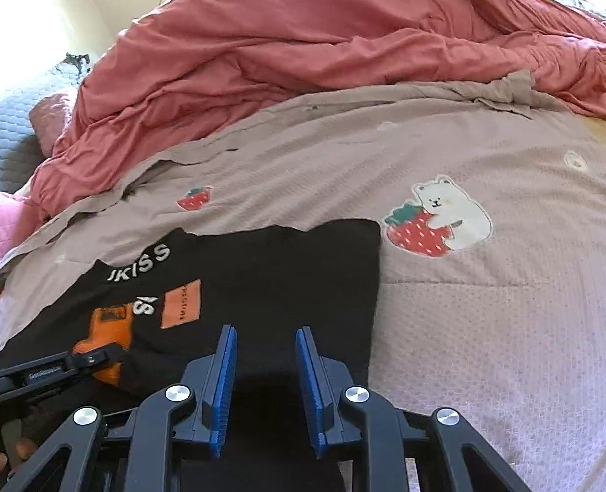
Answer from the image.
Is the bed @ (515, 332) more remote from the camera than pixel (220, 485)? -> yes
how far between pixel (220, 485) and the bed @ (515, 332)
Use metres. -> around 0.207 metres
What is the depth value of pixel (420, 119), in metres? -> around 0.386 metres
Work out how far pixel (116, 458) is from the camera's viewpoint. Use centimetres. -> around 5.5 centimetres
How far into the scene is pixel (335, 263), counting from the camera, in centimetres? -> around 23.4 centimetres
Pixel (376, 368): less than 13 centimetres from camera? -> no
